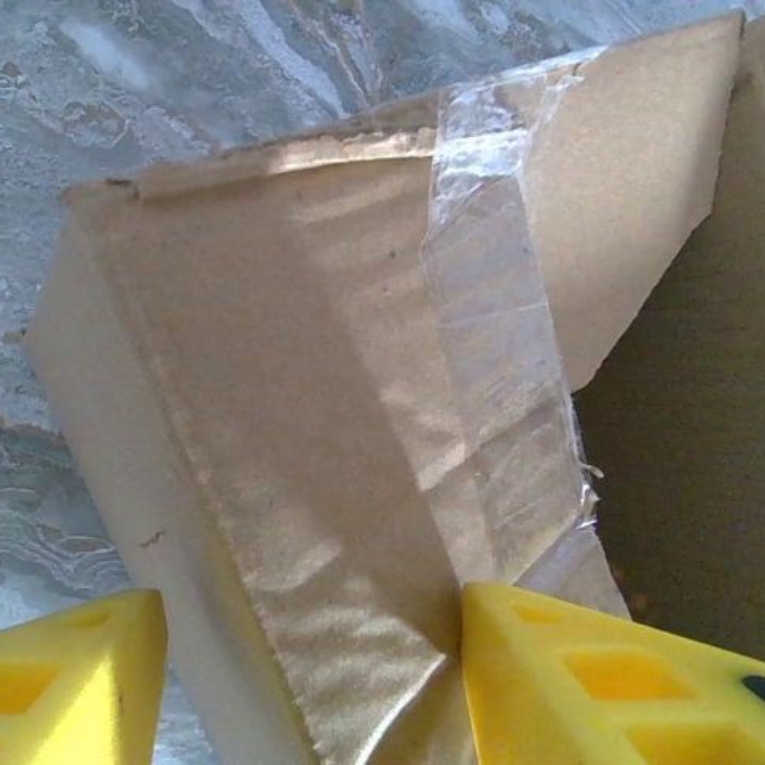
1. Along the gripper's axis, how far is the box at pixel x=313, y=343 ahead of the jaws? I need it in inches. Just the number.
0.2
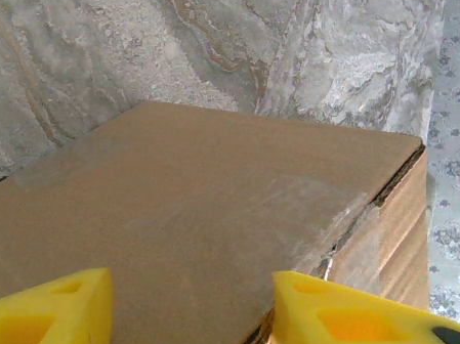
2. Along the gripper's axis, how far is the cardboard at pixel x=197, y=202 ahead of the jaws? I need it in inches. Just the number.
1.6
